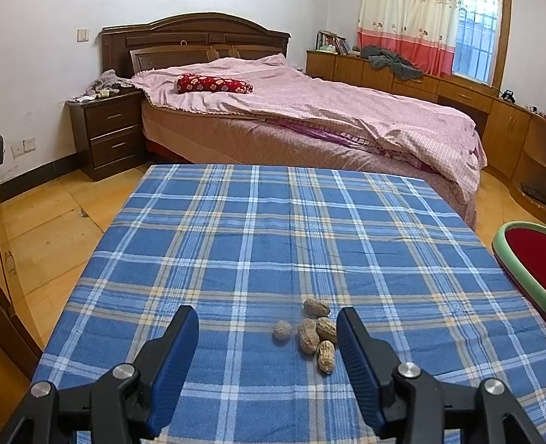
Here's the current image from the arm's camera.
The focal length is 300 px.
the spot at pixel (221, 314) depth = 26.9 cm
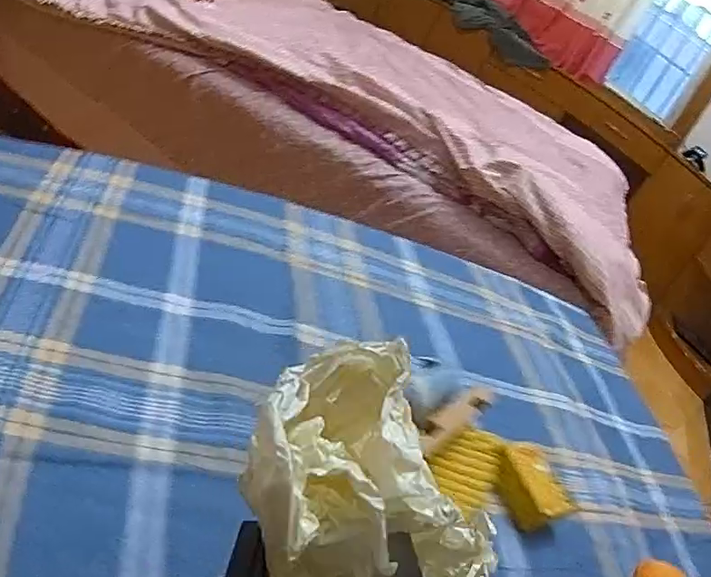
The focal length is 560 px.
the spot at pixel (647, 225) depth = 278.0 cm
